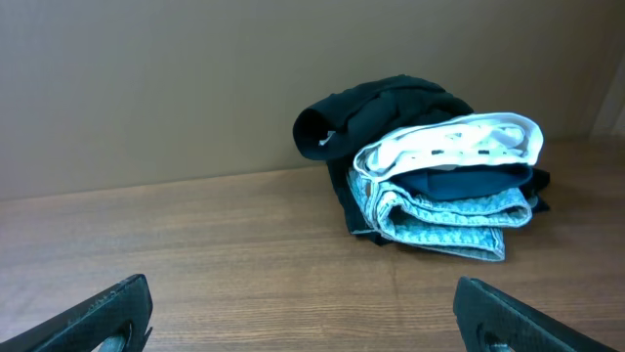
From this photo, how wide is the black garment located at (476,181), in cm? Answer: 3.5 cm wide.
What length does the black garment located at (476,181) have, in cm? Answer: 14.5 cm or so.
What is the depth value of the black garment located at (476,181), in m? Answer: 0.349 m, roughly.
